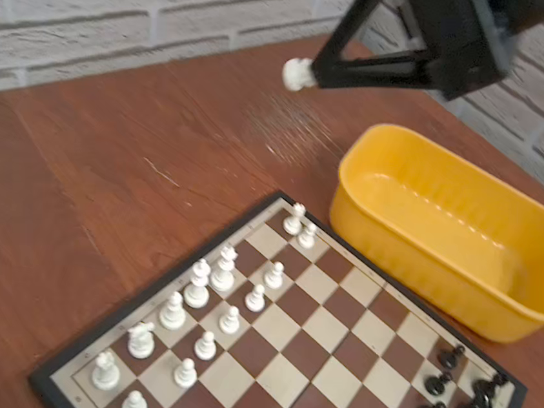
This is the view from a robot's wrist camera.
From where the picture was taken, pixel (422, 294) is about 43.8 centimeters away.
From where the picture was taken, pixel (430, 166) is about 53.2 centimeters away.
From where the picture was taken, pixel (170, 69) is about 60.9 centimeters away.
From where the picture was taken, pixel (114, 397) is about 29.0 centimeters away.
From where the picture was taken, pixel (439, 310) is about 44.4 centimeters away.
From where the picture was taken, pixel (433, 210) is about 54.5 centimeters away.
